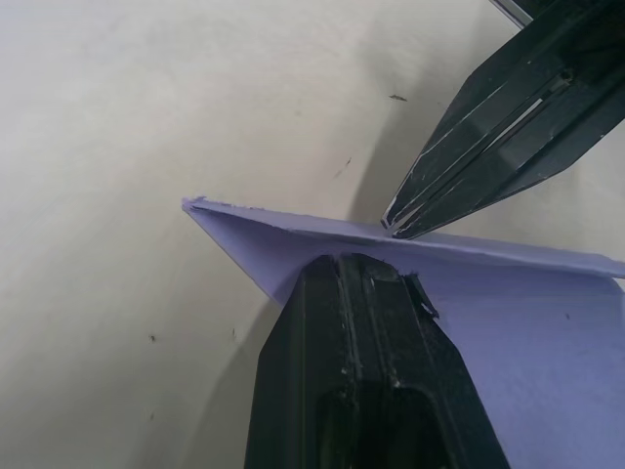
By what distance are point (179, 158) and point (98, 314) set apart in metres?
0.046

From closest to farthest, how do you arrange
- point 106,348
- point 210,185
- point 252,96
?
point 106,348 < point 210,185 < point 252,96

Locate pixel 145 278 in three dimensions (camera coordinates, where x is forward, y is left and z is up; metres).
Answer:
(0.087, 0.038, -0.010)

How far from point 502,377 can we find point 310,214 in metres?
0.067

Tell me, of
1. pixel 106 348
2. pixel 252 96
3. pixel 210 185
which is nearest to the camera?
pixel 106 348

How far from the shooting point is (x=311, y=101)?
137 mm

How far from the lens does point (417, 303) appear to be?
0.233 feet

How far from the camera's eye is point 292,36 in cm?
15.6

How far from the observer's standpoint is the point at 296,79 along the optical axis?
0.141 metres

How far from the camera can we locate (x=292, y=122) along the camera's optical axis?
128mm

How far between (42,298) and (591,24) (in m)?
0.135

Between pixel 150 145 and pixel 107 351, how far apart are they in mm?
56

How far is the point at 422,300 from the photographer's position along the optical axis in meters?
0.074

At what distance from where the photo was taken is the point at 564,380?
107mm

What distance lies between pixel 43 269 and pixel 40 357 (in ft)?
0.062

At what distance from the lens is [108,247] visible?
88mm

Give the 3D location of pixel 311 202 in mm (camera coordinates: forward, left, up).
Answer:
(110, 1, 9)

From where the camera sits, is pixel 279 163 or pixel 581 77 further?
pixel 279 163

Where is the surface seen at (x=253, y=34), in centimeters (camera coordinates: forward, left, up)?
(15.0, 2.3, 7.8)

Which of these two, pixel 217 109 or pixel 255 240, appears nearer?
pixel 255 240

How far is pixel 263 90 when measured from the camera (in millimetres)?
133

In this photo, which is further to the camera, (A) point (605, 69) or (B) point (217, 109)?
(B) point (217, 109)

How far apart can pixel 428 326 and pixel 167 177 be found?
0.075 meters
